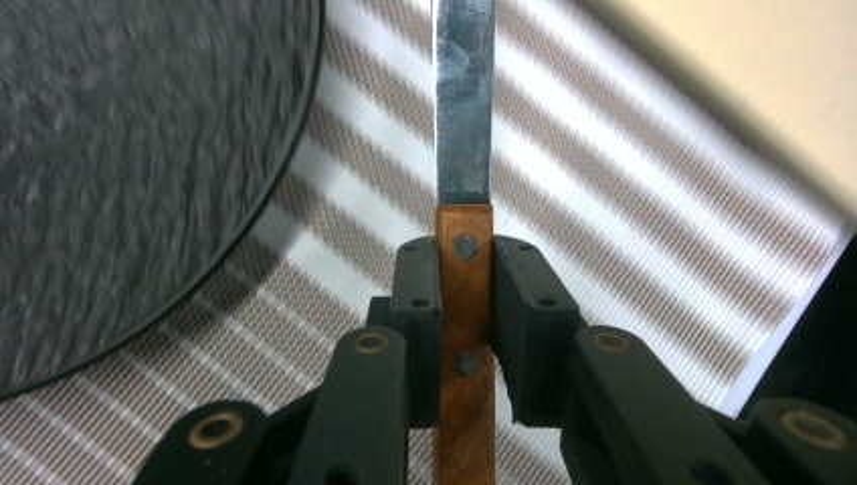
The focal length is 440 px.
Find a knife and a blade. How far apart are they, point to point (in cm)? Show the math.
Knife: pixel (471, 221), depth ≈ 9.5 cm
Blade: pixel (461, 83), depth ≈ 9.3 cm
Offset across the image ≈ 2.9 cm
Depth offset = 9.5 − 9.3 = 0.2 cm
Total distance = √(offset across the image² + depth offset²) = √(2.9² + 0.2²) = 2.9 cm
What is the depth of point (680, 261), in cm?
15.8
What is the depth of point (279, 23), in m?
0.14
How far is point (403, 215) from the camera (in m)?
0.15
